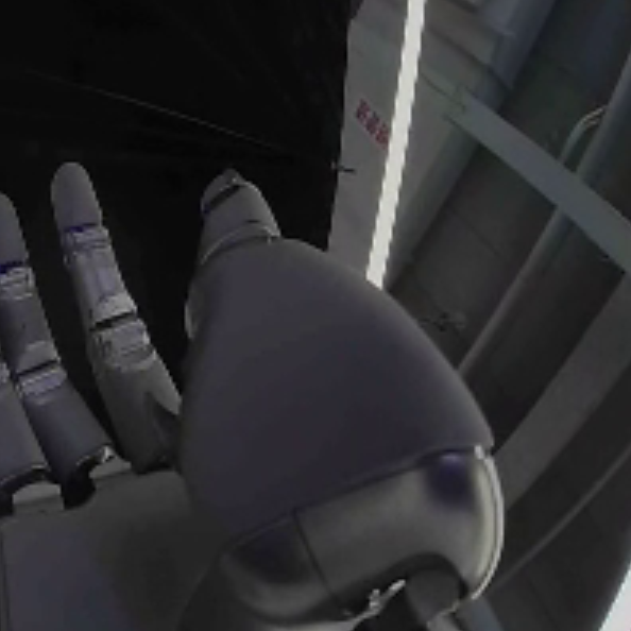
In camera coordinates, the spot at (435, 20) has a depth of 2.318m.
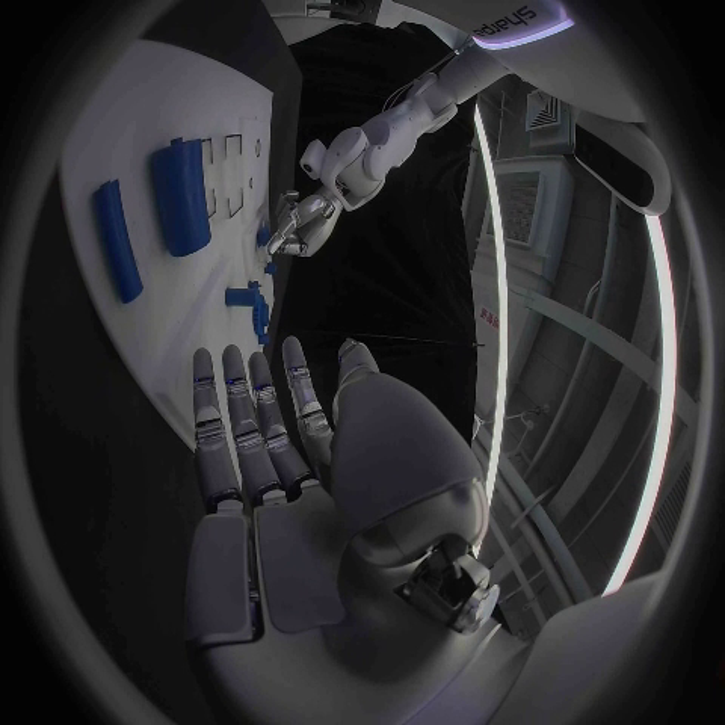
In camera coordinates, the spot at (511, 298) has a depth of 1.947m.
